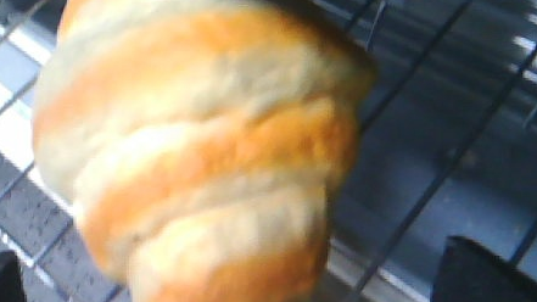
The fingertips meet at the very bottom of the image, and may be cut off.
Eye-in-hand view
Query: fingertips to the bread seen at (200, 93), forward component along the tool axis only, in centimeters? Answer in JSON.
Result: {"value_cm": 2.1}
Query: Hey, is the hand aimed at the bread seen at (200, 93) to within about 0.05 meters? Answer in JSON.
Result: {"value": true}
